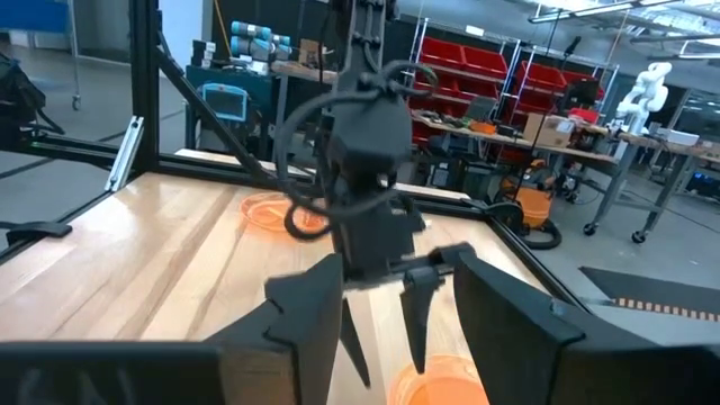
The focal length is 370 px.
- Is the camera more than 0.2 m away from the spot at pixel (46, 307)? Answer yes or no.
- yes
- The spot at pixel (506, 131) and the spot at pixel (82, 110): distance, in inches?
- 158.0 in
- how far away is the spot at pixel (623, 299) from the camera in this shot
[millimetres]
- 2373 mm
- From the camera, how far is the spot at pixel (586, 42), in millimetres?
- 4345 mm
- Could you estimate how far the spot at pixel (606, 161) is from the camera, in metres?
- 3.335 m
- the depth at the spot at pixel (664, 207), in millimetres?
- 3354 mm
